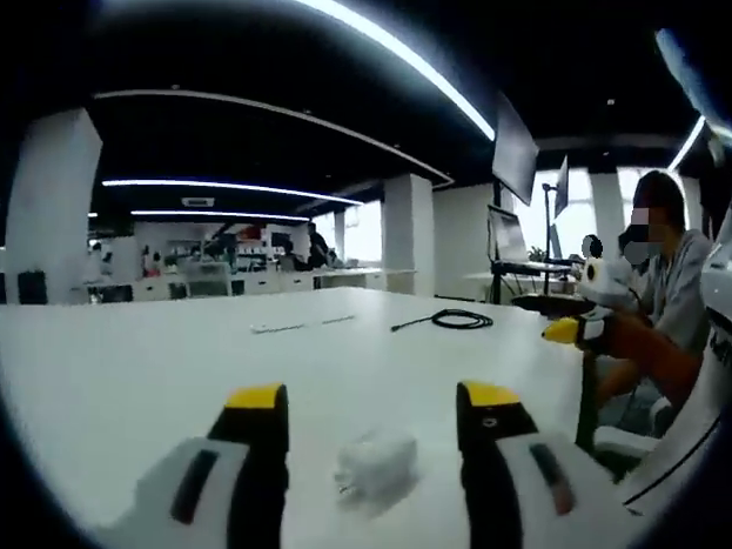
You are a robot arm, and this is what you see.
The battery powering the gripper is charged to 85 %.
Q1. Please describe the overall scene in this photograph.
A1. The photograph shows an indoor workspace with a dark ceiling and long strip lights, seen through a wide-angle lens. A gripper is positioned above a broad table bearing a crumpled object and some cables. A person is seated on the right, and further work areas are visible in the background.

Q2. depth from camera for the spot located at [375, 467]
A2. Roughly 0.118 m

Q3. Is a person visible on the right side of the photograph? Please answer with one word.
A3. Yes

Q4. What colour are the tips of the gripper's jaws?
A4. The tips of the gripper's jaws are yellow.

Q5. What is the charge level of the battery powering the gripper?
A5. 85 %

